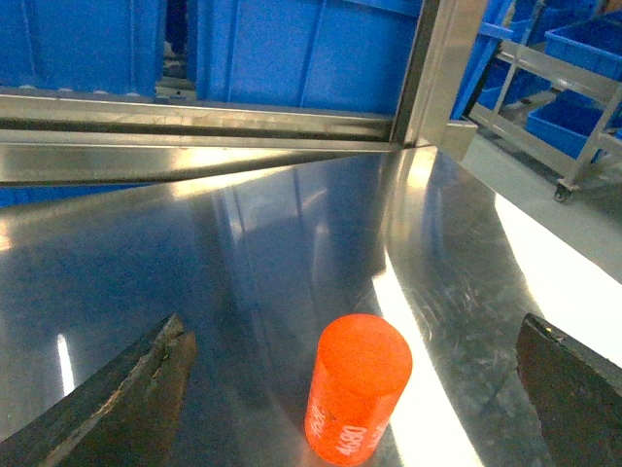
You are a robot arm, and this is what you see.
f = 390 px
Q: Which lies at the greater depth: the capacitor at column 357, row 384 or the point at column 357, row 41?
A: The point at column 357, row 41.
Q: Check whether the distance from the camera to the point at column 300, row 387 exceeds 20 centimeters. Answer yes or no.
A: Yes.
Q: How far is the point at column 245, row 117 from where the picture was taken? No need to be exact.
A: Roughly 49 centimeters.
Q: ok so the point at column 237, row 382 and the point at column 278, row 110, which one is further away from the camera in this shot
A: The point at column 278, row 110.
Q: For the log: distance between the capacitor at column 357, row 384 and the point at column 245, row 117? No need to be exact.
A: Roughly 40 centimeters.
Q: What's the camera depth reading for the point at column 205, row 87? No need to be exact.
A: Roughly 48 centimeters.
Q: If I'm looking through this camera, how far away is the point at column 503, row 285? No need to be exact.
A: Roughly 37 centimeters.
